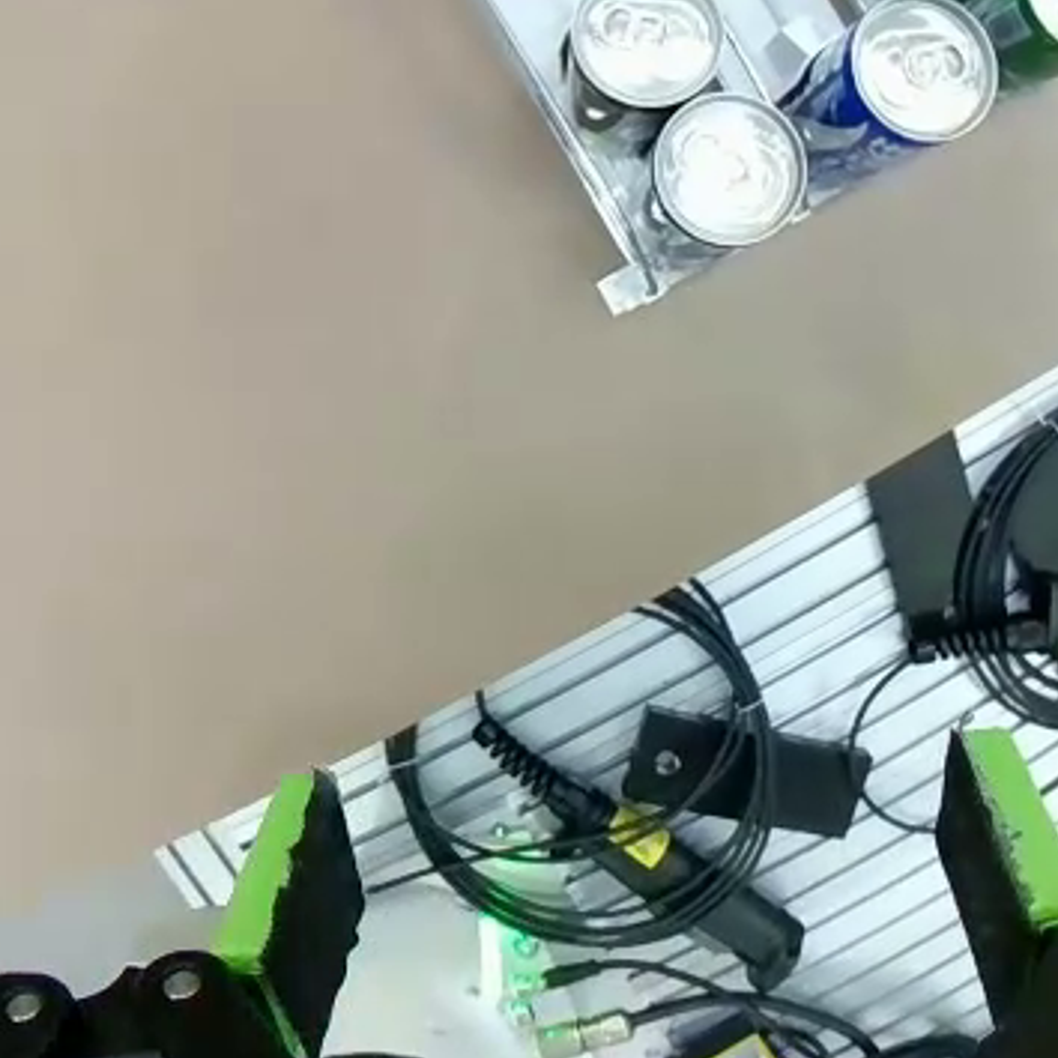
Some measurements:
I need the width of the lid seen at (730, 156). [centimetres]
5.0 centimetres

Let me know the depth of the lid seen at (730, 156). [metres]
0.348 metres

